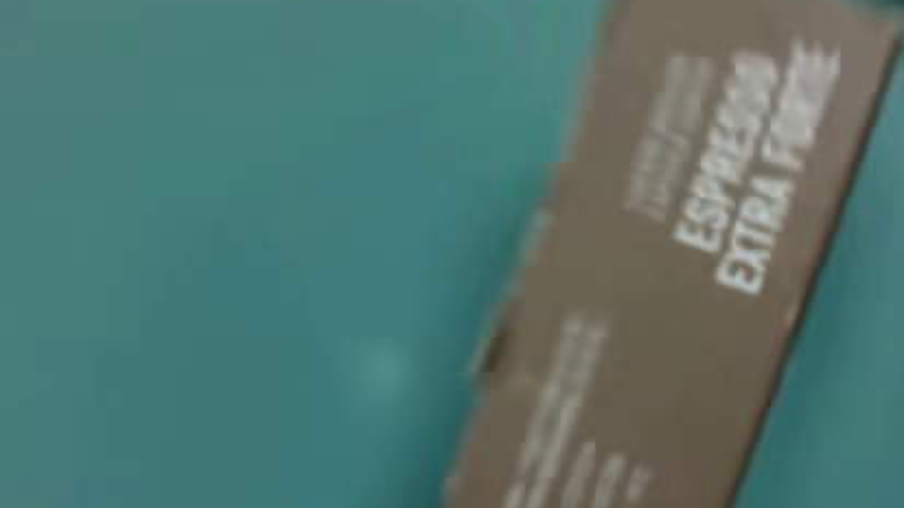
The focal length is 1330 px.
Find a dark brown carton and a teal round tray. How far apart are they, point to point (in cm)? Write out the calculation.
Dark brown carton: pixel (635, 351), depth ≈ 14.4 cm
Teal round tray: pixel (226, 51), depth ≈ 21.5 cm
Offset in the image plane ≈ 7.7 cm
Depth offset = 21.5 − 14.4 = 7.1 cm
Total distance = √(offset in the image plane² + depth offset²) = √(7.7² + 7.1²) = 10.5 cm
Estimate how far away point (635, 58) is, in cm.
14.4
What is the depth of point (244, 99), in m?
0.215
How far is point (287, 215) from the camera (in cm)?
21.4
